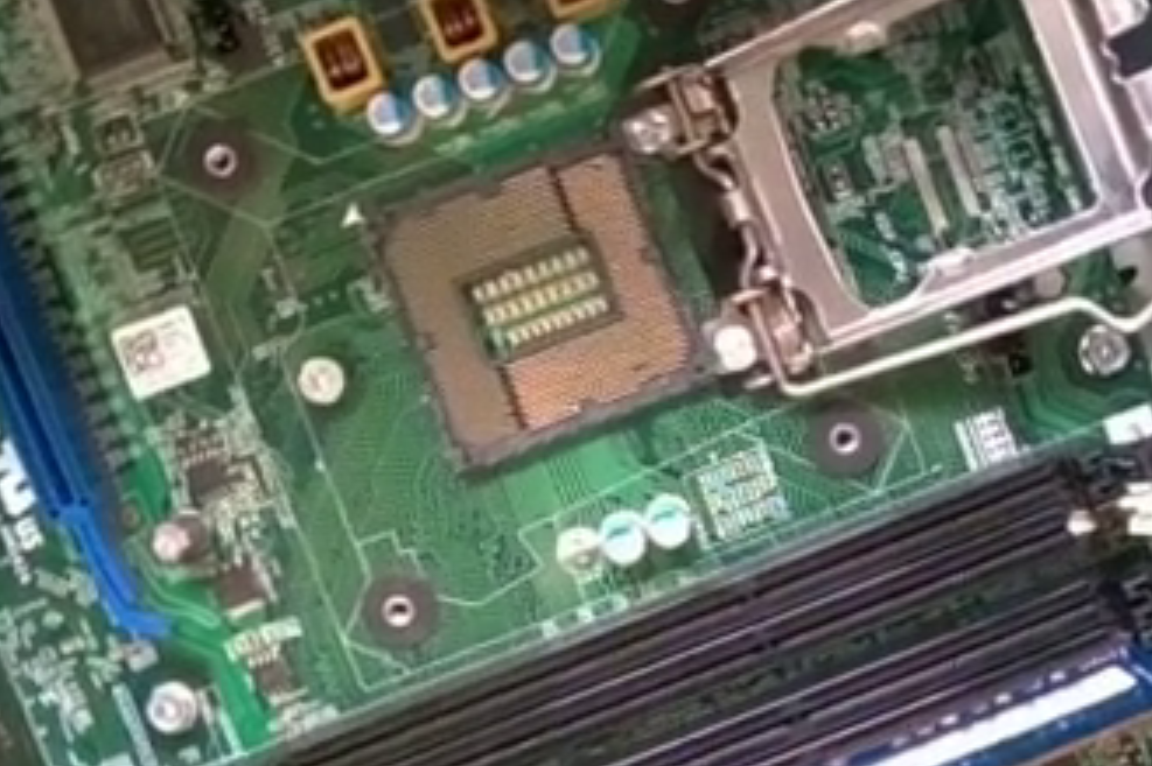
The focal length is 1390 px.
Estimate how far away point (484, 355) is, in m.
0.21
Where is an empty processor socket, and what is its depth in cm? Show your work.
Position in the image: (547, 288)
Edges: (493, 180), (589, 428)
Apparent span = sqrt((589 - 493)^2 + (428 - 180)^2) = 266 px
Real span ≈ 4.1 cm
Distance = focal length * real span / apparent span = 1390 * 4.1 / 266 = 21.4 cm
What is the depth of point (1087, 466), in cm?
20.5
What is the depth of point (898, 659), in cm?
21.6
